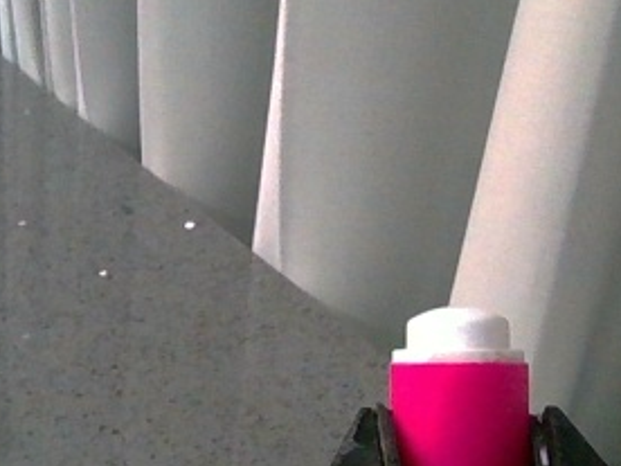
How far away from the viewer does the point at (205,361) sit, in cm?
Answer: The depth is 44.5 cm.
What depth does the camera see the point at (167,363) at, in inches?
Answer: Roughly 17.3 in from the viewpoint.
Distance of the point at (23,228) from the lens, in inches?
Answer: It's roughly 20.7 in from the lens.
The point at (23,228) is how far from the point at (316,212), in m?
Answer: Straight line: 0.174 m.
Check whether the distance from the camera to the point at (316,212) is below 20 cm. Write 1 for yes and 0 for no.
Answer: 0
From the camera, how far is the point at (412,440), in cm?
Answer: Somewhere near 9.0 cm.
